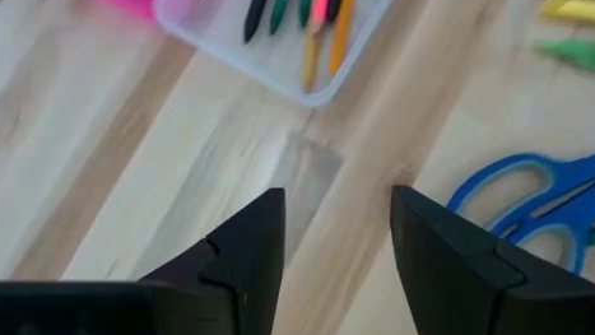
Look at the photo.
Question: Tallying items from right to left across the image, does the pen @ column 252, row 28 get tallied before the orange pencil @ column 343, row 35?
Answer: no

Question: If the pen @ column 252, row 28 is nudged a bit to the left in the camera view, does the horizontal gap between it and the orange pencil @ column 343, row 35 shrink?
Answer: no

